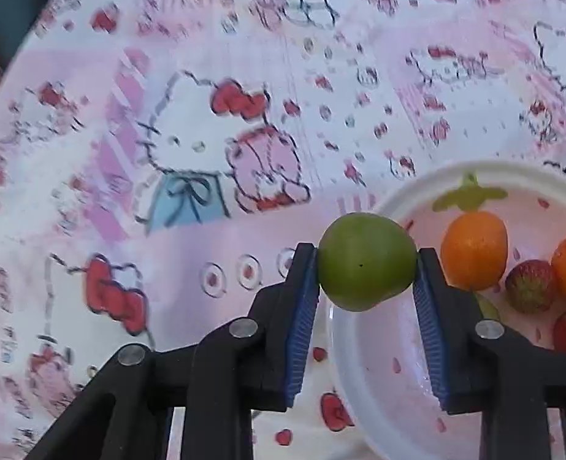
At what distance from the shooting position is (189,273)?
207 millimetres

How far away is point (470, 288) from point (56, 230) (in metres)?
0.243

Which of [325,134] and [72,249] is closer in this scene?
[72,249]

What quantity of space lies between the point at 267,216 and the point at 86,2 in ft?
0.873

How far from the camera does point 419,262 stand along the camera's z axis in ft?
0.354

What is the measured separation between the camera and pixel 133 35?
10.96 inches

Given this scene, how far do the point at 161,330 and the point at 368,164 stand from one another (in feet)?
0.511

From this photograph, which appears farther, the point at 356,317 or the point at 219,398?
the point at 356,317

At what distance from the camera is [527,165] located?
0.647ft

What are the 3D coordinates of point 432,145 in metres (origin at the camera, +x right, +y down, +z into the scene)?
(0.094, -0.053, 0.223)

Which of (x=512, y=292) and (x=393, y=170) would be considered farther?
(x=393, y=170)

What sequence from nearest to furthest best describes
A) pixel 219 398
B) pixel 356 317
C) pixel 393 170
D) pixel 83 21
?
pixel 219 398 < pixel 356 317 < pixel 393 170 < pixel 83 21

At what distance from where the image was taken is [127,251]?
0.207 meters

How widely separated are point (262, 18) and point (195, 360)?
0.987 feet

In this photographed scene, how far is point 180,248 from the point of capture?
20.9 cm

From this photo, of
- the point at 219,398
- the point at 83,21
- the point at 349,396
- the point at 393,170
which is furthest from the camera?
the point at 83,21

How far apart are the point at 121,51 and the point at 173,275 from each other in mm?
195

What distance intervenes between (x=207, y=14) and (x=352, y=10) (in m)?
0.133

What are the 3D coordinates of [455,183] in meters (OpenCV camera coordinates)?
(0.102, -0.026, 0.206)

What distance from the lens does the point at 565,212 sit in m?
0.191

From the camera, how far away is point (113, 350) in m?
0.190

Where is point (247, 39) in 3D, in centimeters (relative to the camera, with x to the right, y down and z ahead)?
(-3.5, -15.3, 28.3)

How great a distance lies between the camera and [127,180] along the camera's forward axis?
0.229 metres
